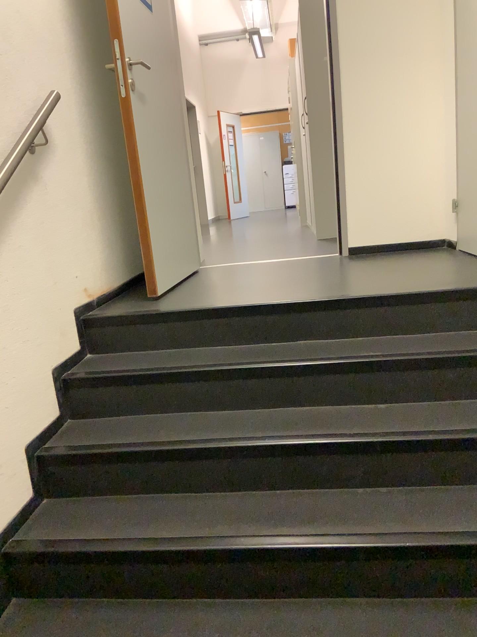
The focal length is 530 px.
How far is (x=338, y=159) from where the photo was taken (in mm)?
3051

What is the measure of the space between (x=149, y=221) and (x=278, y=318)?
29.9 inches

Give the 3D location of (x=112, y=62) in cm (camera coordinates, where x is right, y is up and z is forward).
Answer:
(-55, 110, 233)

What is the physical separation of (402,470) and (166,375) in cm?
87

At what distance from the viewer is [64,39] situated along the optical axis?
227 centimetres

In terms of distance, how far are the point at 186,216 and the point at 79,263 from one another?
0.93m

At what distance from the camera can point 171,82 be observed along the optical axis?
9.78 ft

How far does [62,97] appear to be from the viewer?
7.34 feet

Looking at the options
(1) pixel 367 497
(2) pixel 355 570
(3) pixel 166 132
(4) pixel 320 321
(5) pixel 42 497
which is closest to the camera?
(2) pixel 355 570

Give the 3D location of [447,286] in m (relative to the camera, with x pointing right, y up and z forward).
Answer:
(0.85, 0.10, 2.13)

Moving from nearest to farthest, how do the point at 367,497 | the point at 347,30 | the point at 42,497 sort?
the point at 367,497 → the point at 42,497 → the point at 347,30

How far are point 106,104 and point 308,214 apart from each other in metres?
2.51

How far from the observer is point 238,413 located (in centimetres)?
188

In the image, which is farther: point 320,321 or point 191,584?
point 320,321

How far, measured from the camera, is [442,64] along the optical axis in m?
2.96

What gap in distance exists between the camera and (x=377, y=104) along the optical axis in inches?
120

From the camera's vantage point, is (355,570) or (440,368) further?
(440,368)

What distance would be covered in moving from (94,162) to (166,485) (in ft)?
5.05

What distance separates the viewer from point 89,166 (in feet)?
7.95

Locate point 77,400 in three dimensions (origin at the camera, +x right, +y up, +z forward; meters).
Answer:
(-0.60, -0.34, 1.99)

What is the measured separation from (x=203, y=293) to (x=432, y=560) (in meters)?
1.47

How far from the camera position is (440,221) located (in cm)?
315
